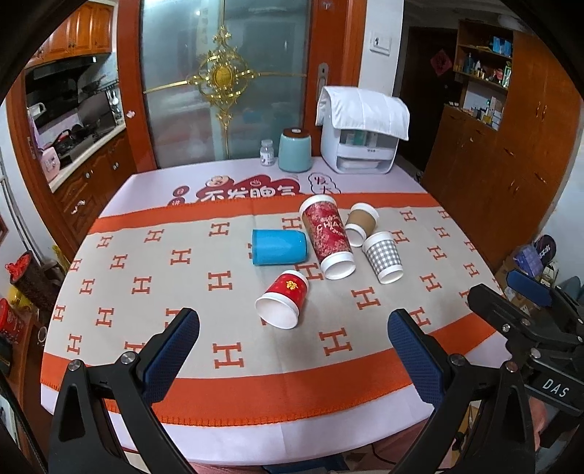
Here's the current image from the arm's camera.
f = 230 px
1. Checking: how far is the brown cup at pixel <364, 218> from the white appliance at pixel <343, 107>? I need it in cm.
36.1 centimetres
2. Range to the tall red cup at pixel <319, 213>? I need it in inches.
18.0 inches
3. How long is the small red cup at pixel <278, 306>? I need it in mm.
97 millimetres
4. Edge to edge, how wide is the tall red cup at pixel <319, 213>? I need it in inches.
2.7 inches
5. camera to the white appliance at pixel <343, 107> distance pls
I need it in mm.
563 millimetres
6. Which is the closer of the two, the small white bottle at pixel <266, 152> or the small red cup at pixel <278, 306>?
the small red cup
